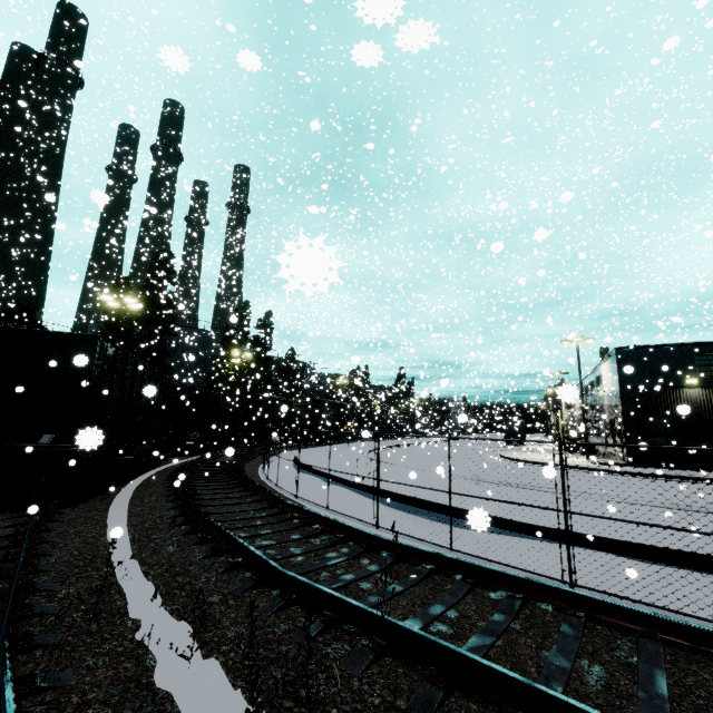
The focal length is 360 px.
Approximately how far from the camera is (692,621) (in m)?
4.42

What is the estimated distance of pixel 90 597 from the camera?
4457mm

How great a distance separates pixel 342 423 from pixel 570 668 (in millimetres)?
41261

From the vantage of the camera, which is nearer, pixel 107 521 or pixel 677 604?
pixel 677 604

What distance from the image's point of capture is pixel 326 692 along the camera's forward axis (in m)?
2.96

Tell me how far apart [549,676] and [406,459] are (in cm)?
2444

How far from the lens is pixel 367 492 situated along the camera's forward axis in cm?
1409

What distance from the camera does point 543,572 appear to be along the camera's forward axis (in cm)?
554

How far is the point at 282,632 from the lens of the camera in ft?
12.3

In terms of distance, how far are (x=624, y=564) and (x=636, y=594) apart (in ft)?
4.60

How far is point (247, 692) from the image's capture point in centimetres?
302

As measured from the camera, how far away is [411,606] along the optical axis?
4.38 metres

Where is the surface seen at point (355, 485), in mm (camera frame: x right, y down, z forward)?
(-21, 4904, 13586)

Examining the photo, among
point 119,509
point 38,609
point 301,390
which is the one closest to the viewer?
point 38,609

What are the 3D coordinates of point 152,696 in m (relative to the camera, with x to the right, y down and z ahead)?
(-1.68, 2.79, 2.92)

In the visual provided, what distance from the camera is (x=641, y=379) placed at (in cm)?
2372

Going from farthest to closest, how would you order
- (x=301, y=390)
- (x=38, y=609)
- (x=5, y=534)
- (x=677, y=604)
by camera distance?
1. (x=301, y=390)
2. (x=5, y=534)
3. (x=677, y=604)
4. (x=38, y=609)

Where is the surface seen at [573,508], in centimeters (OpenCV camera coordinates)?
(605, 425, 995)

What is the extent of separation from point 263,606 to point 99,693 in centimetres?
165

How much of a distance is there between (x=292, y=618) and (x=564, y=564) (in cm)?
492

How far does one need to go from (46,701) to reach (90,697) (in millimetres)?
292

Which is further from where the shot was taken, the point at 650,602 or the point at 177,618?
the point at 650,602

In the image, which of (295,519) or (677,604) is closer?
(677,604)
